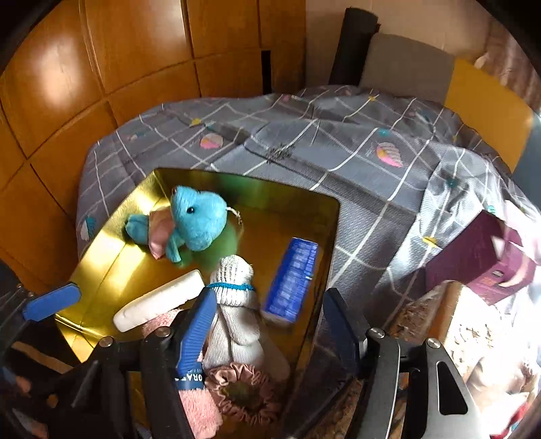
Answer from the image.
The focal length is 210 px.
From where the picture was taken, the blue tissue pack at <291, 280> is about 165 mm away.
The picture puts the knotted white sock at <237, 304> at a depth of 165 mm.
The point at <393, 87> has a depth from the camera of 569 mm.
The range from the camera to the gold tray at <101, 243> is 218 mm.
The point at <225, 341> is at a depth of 157 mm.
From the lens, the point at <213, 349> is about 153 mm away.
